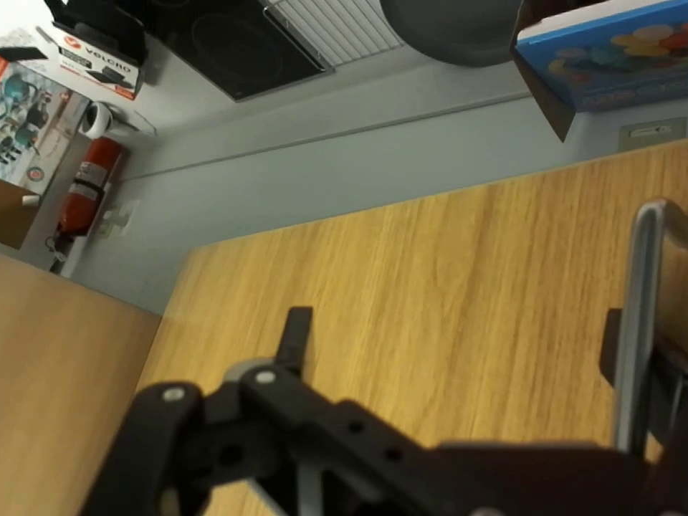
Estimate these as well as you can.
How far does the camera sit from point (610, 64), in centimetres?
56.4 centimetres or so.

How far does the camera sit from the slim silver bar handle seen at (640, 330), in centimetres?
13.6 centimetres or so.

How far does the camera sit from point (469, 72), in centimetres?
89.3 centimetres or so.

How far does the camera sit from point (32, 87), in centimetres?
143.6 centimetres or so.

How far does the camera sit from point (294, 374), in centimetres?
12.3 centimetres or so.

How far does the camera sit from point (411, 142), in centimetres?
93.8 centimetres or so.

